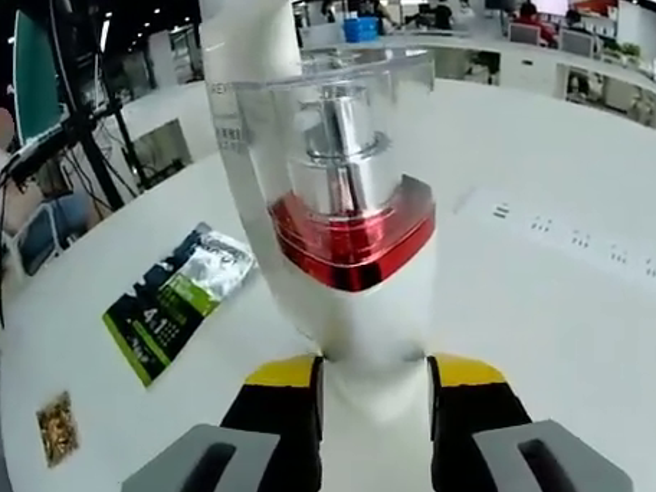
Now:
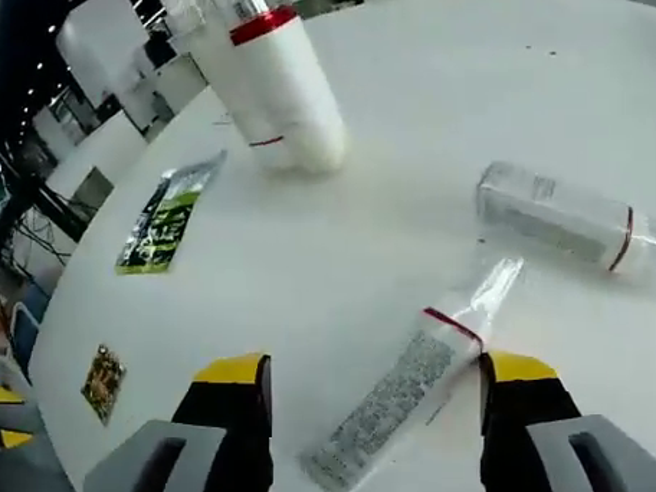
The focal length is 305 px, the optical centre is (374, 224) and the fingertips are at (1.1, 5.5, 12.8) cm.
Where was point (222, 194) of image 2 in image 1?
[235, 327]
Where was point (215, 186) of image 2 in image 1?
[236, 305]
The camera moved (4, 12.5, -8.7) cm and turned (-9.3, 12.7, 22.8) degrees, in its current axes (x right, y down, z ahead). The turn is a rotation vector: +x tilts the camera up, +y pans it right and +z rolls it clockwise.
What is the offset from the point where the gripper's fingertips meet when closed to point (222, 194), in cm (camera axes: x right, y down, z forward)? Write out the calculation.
Same point in image 1: (235, 327)
Lens distortion: too large to triangulate
Estimated depth ≈ 28.2 cm
Right of the camera ≈ -15.5 cm
Down from the camera ≈ -3.0 cm
Offset = (right, down, depth) - fingertips = (-15.5, -3.0, 28.2) - (1.1, 5.5, 12.8) = (-16.6, -8.5, 15.4) cm
Would closing now pinch that exact spot? no
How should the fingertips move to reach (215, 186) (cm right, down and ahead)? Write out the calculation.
Same point in image 1: (236, 305)
Lens distortion: too large to triangulate
Estimated depth ≈ 29.8 cm
Right of the camera ≈ -17.4 cm
Down from the camera ≈ -4.1 cm
Offset = (right, down, depth) - fingertips = (-17.4, -4.1, 29.8) - (1.1, 5.5, 12.8) = (-18.5, -9.6, 17.0) cm
Would closing now pinch that exact spot? no
